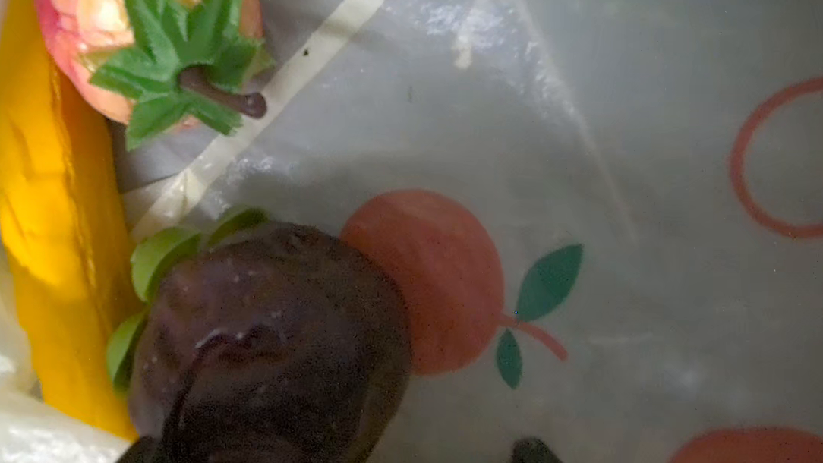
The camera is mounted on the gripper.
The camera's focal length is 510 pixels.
To get the yellow banana seen at (x=55, y=202) to the dark brown fruit seen at (x=267, y=367), which way does it have to go in the frame: down or up?
Answer: Down
camera frame: the location of the bag seen at (x=629, y=92) relative to the dark brown fruit seen at (x=267, y=367), as left/right, up/down, forward/back distances? (in m)
Answer: Right by 0.080 m, up by 0.052 m and forward by 0.021 m
Would a person carrying the bag seen at (x=629, y=92) over to the yellow banana seen at (x=55, y=202) have to move it toward the right or the left side of the photo?
Answer: Left
